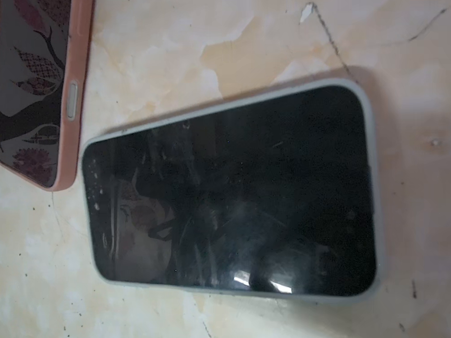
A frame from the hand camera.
| which farther the pale grey case at (374,183) vs the salmon-pink case at (79,32) | the salmon-pink case |
| grip width for the pale grey case at (374,183) | 3in |
